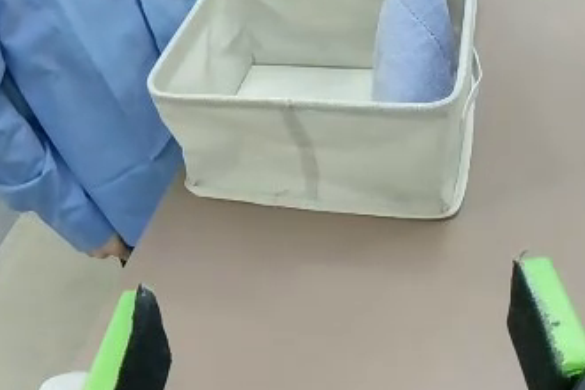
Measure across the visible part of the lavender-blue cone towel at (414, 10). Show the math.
Actual size ≈ 6.4 cm
Edge pixels: (382, 10), (449, 10)
Size in pixels = 449 - 382 = 67 px
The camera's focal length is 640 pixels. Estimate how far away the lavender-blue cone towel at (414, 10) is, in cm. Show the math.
Distance = focal length · actual size / size in pixels = 640 · 6.4 / 67 = 61.1 cm
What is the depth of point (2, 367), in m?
1.515
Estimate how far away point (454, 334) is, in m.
0.480
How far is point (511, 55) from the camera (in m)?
0.720
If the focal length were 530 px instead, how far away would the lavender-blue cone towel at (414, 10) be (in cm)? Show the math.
Distance = focal length · actual size / size in pixels = 530 · 6.4 / 67 = 50.6 cm
